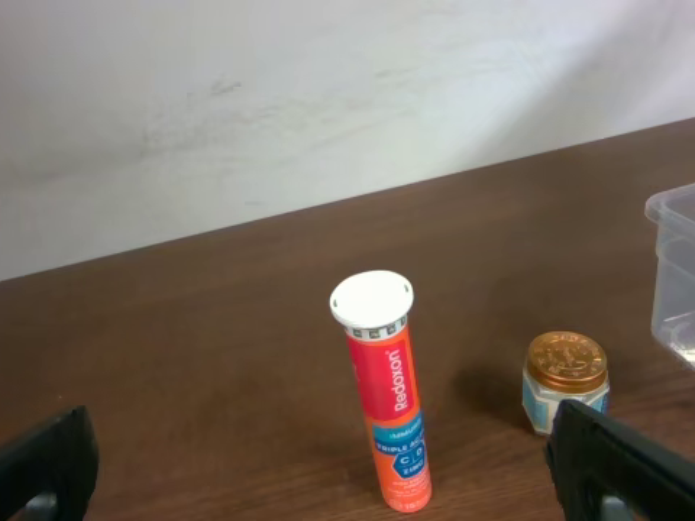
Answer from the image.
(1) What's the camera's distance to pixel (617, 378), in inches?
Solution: 11.8 inches
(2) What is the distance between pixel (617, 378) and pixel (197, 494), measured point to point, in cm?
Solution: 27.0 centimetres
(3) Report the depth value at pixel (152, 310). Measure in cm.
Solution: 47.3 centimetres
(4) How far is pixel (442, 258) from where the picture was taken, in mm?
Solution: 458 millimetres
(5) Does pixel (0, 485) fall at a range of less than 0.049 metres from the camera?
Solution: no
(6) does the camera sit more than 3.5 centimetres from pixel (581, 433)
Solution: yes
